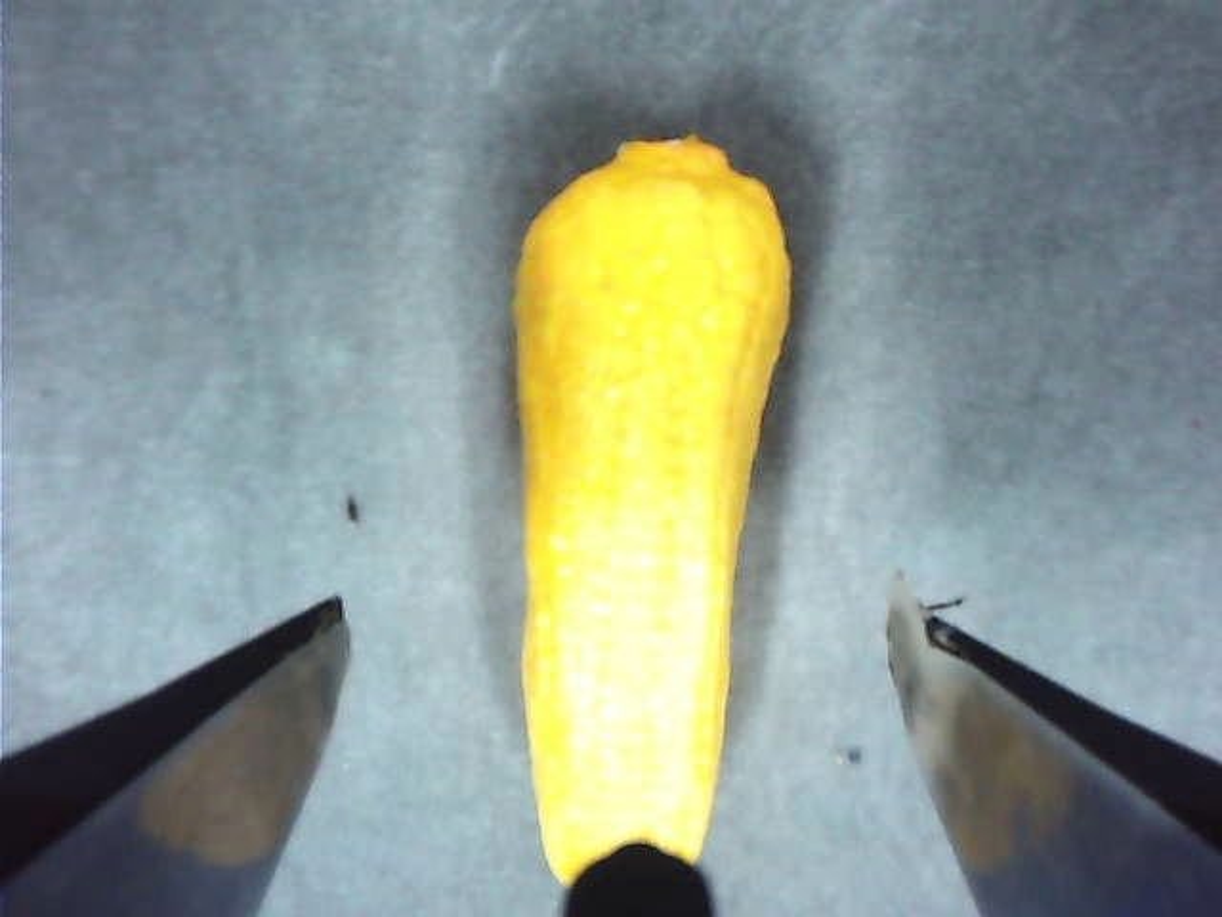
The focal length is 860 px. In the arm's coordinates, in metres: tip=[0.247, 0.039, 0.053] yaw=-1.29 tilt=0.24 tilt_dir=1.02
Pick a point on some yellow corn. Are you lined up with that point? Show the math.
Yellow corn: at (640, 518)
Where the gripper would land: (653, 606)
Error right in the picture ≈ -0.003 m
Error up in the picture ≈ 0.015 m
Picture right, in the arm's axes = (cos(yaw), sin(yaw)) = (cos(-1.29), sin(-1.29)) = (0.277, -0.961)
Picture up, in the arm's axes = (-sin(yaw), cos(yaw)) = (0.961, 0.277)
Move = error right × picture right + error up × picture up = -0.003 × (0.277, -0.961) + 0.015 × (0.961, 0.277) = (0.014, 0.007) m
Target = tip + move = (0.247, 0.039) + (0.014, 0.007) = (0.261, 0.046) m
Length of the move = √(0.014² + 0.007²) = 0.016 m
Lined up (within 0.02 m)? 0.016 < 0.02, so yes
